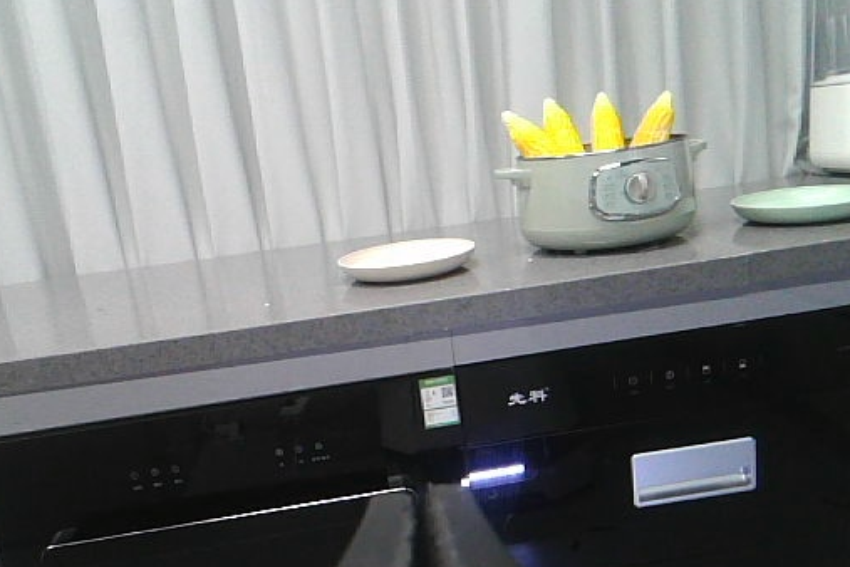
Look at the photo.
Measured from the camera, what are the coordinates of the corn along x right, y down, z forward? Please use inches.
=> (13.4, -11.5, 46.8)
